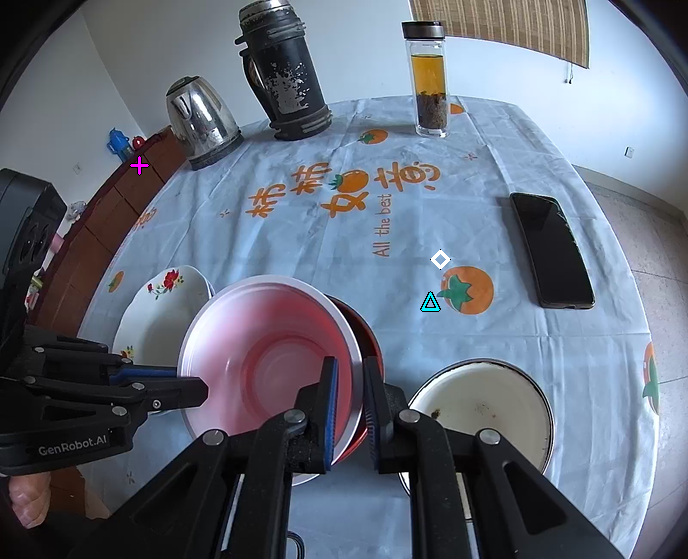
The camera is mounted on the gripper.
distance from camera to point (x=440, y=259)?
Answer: About 25.1 cm
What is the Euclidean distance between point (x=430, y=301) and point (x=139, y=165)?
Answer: About 242.9 cm
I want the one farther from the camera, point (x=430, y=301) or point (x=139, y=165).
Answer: Point (x=139, y=165)
